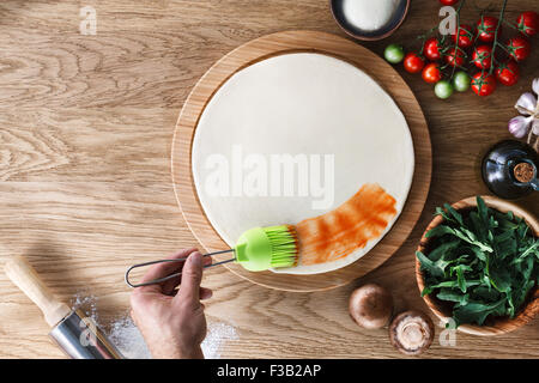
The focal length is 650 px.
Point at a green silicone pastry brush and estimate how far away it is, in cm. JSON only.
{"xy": [248, 251], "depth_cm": 79.4}
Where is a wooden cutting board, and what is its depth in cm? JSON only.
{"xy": [284, 48], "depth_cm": 84.4}
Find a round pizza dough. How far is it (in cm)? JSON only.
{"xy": [295, 129], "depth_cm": 84.0}
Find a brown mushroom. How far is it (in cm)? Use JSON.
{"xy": [371, 306], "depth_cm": 82.7}
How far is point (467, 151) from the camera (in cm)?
86.4
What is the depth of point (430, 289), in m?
0.793
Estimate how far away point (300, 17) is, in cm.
86.2
